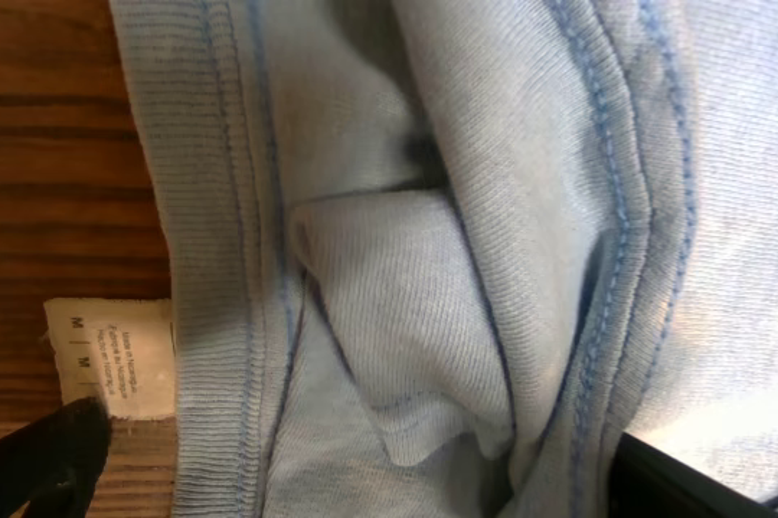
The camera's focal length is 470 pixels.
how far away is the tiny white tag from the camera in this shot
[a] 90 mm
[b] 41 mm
[a]
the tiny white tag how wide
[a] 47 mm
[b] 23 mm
[b]
